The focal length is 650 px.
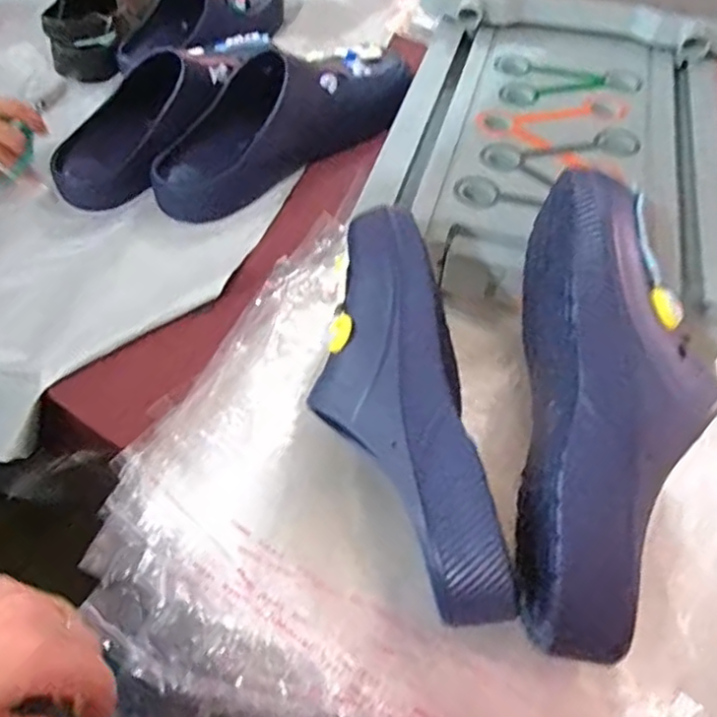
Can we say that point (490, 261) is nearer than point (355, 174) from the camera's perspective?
Yes

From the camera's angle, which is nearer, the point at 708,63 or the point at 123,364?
the point at 123,364

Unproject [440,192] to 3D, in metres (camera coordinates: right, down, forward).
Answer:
(0.071, -0.146, 0.554)

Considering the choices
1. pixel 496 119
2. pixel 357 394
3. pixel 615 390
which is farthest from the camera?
pixel 496 119

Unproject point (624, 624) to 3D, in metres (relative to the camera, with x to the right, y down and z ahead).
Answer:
(0.130, 0.129, 0.354)

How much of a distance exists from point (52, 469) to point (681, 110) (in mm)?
1141

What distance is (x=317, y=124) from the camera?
2.134ft

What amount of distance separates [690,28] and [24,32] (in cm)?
86.7

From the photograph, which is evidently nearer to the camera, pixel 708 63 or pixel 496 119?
pixel 496 119

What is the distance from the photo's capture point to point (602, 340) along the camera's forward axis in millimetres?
362

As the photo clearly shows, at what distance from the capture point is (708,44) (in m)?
0.660

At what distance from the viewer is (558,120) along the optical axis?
24.14 inches

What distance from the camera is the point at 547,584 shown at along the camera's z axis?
0.347 m

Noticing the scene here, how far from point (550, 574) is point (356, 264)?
0.690 feet

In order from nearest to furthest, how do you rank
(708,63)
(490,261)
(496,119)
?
(490,261) < (496,119) < (708,63)

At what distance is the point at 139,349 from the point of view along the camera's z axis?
0.547m

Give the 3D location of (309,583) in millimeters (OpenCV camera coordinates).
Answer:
(-31, 132, 405)

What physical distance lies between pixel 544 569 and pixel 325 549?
131mm

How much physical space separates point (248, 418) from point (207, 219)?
27.2cm

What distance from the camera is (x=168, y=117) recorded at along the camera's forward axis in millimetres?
633

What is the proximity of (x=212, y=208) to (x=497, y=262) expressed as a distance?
0.955 ft

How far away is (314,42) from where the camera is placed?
2.817 feet

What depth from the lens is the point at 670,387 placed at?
0.359 meters
